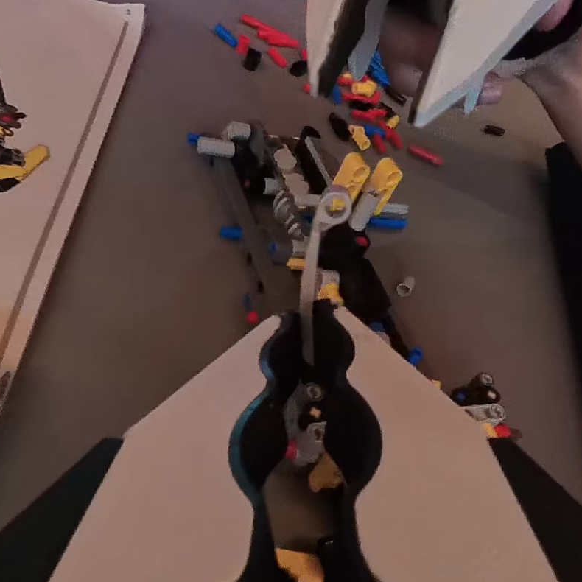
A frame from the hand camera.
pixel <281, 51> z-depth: 422 millimeters
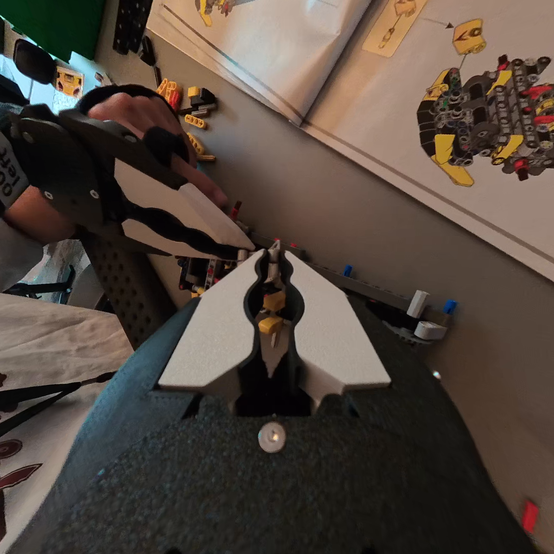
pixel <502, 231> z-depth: 128 millimeters
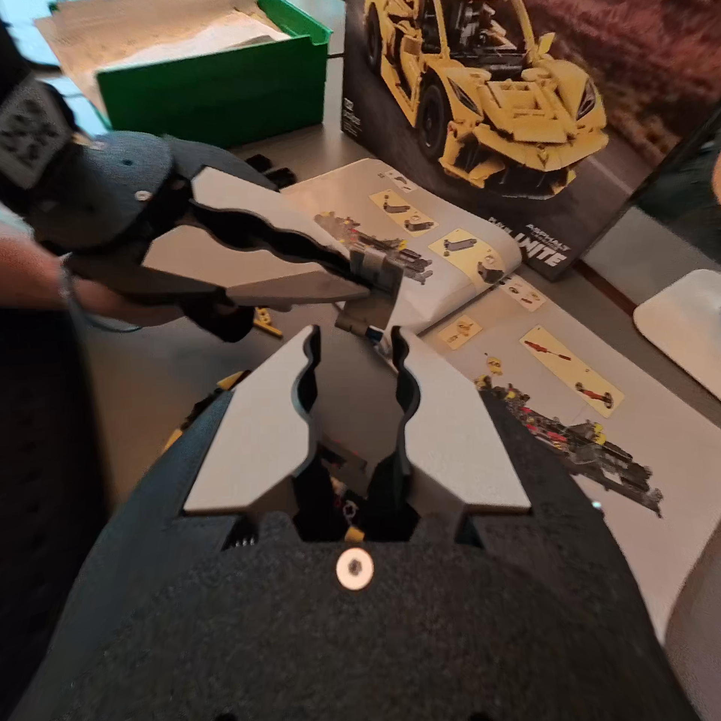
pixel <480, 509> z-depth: 62 millimeters
